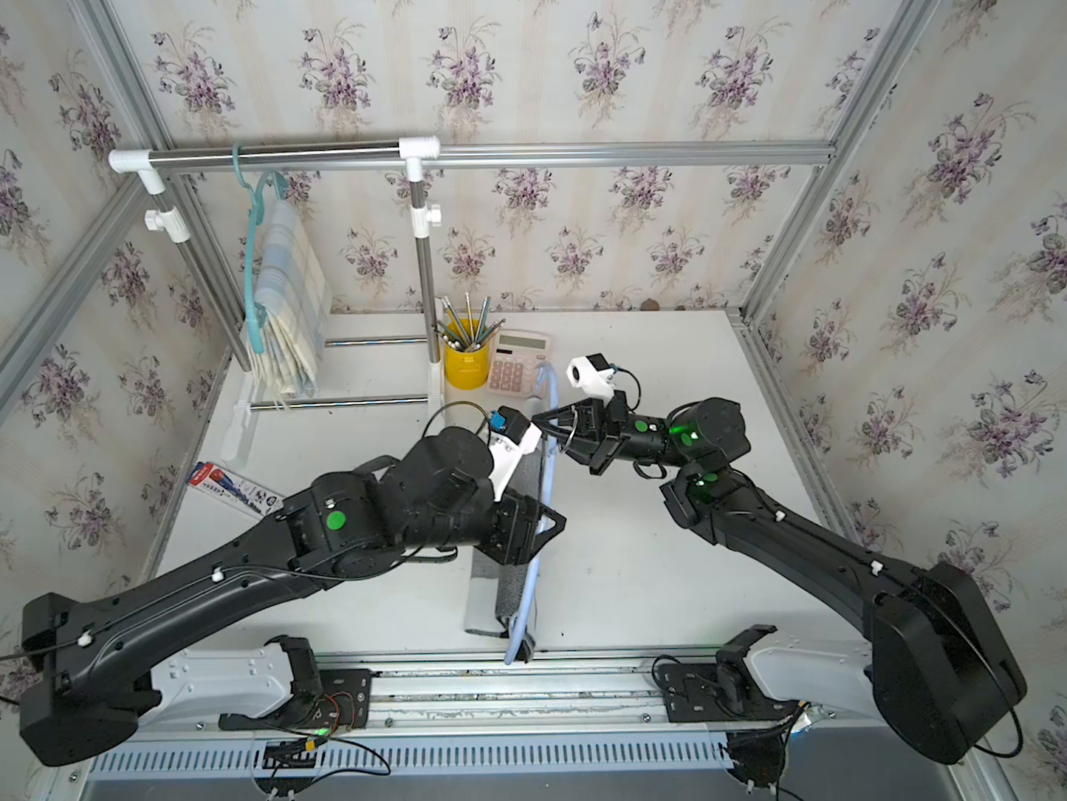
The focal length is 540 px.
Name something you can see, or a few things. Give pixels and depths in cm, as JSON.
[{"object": "blue cream plaid scarf", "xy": [293, 306], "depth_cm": 84.9}, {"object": "teal plastic hanger", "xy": [258, 313], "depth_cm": 77.5}, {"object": "red blue white packet", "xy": [215, 481], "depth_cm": 94.7}, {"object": "bundle of pencils", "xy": [467, 331], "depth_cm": 107.0}, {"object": "yellow pencil cup", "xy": [463, 370], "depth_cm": 103.5}, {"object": "aluminium base rail", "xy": [517, 712], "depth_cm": 73.6}]
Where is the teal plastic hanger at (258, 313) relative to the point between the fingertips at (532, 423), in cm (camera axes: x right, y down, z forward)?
-38.0, -14.3, 13.6
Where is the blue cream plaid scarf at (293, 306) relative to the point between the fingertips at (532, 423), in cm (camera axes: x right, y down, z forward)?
-35.5, -16.1, 21.0
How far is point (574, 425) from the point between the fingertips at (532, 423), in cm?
6.3
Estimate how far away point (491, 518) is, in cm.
53.2
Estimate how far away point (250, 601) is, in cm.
41.2
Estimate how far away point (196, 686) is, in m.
0.512
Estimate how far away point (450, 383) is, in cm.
109.5
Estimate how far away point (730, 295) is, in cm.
126.3
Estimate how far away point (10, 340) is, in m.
0.652
